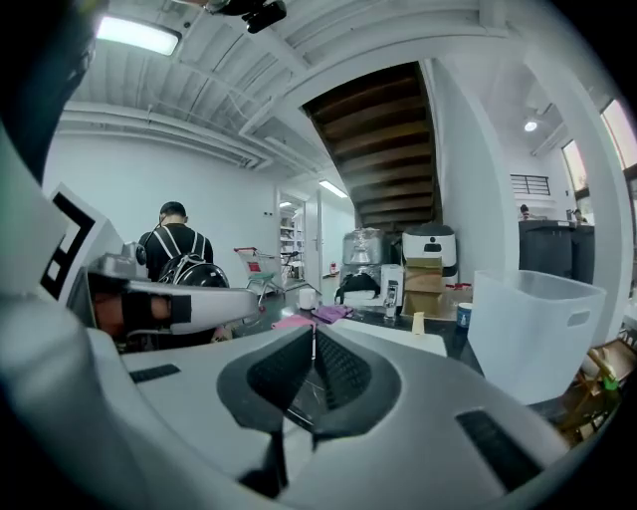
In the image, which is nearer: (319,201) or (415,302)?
(415,302)

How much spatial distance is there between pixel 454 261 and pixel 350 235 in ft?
3.762

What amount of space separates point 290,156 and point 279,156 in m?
0.208

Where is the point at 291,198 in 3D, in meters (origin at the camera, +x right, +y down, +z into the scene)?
(-0.570, -1.168, 3.239)

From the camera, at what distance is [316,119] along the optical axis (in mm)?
1409

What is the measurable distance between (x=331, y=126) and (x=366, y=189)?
3.498 feet

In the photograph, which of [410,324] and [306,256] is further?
[306,256]

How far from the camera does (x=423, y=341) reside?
0.414m

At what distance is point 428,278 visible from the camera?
1062mm

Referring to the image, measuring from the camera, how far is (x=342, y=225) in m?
5.139

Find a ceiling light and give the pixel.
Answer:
[138,35]

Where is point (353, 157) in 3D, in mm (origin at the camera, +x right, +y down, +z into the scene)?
(502, -1254, 1809)

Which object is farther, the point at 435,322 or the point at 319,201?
the point at 319,201

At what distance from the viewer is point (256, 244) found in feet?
7.804

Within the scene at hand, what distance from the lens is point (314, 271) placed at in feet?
9.960

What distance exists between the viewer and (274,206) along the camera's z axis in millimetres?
2679

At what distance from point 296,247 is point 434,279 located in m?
5.239

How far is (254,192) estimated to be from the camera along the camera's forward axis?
232.5 cm
